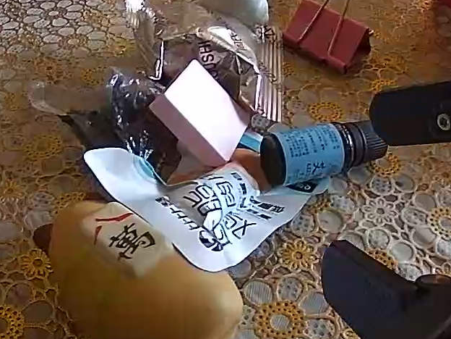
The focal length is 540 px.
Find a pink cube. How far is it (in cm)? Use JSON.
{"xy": [203, 121], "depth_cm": 23.9}
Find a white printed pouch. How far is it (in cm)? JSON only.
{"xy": [214, 214], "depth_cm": 19.0}
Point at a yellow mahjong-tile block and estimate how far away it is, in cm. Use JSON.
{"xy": [149, 308], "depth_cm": 15.4}
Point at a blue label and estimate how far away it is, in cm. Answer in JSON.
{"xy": [315, 152], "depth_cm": 23.2}
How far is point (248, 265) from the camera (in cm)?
21.4
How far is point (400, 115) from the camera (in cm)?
16.3
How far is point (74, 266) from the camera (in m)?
0.169
